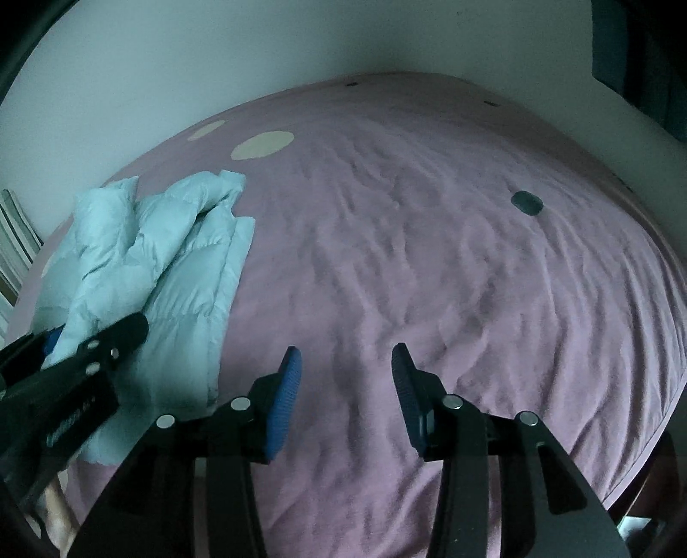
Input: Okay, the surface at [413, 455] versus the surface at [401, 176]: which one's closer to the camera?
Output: That would be the surface at [413, 455].
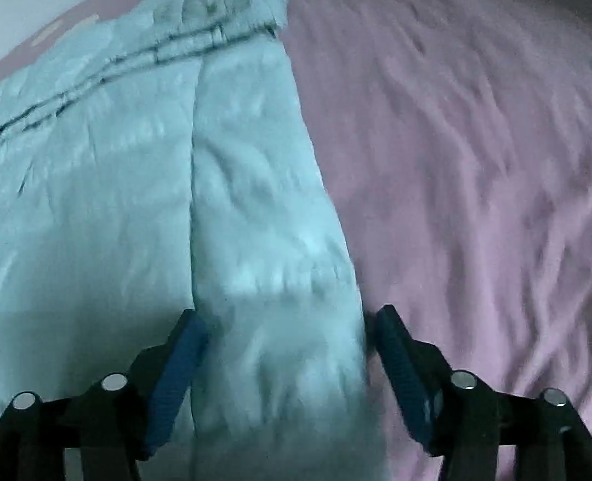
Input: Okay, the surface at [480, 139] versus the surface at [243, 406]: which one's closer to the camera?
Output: That would be the surface at [243, 406].
